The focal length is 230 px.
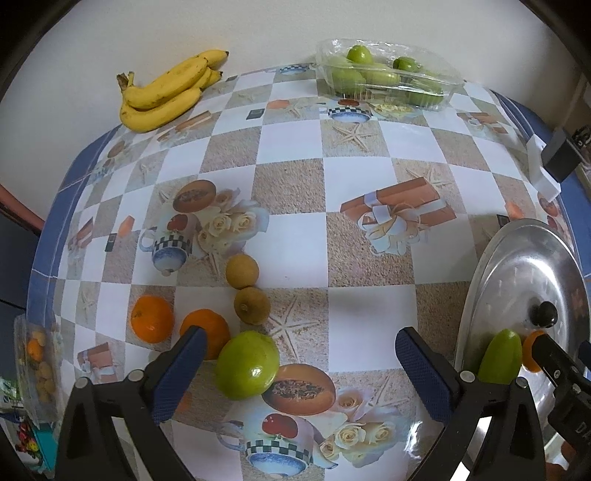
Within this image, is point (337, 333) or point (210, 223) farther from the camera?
point (210, 223)

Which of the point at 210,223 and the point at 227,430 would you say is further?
the point at 210,223

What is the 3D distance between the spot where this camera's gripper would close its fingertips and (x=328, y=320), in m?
0.036

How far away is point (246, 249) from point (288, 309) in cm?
6.0

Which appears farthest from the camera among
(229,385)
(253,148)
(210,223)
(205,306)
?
(253,148)

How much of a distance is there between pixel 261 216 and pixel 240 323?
90 millimetres

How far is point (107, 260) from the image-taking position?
0.207 m

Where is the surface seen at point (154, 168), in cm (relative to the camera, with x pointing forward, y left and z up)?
(23.9, 19.2, 12.1)

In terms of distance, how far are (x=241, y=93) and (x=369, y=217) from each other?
0.283 m

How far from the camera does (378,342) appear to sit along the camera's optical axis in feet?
0.485

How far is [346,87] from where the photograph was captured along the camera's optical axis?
0.716 feet

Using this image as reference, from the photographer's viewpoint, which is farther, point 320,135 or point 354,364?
point 320,135

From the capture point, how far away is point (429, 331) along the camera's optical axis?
0.472ft

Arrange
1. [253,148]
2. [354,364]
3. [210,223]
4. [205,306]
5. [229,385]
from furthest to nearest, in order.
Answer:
[253,148] > [210,223] > [205,306] > [354,364] > [229,385]

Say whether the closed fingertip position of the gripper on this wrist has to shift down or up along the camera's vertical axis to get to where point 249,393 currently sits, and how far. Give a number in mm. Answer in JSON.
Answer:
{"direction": "down", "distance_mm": 48}

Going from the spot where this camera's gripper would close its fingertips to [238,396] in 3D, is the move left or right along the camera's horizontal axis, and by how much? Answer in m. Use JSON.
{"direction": "left", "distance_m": 0.039}

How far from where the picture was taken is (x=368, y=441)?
0.123m

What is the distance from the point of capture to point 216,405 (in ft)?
0.476

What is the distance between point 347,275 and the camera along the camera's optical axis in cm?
16.6

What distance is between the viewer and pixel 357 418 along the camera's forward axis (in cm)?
13.1

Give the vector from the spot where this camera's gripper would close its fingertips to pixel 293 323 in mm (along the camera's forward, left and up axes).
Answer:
(30, 4, -11)

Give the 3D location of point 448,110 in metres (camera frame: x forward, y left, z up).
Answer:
(0.214, -0.209, 0.210)

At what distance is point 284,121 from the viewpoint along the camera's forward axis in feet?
0.749

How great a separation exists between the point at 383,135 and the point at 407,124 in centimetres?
4.4

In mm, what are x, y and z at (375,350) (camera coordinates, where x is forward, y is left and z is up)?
(147, -54, -64)

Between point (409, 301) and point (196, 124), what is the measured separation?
33.8 centimetres

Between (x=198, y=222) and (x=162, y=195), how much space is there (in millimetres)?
76
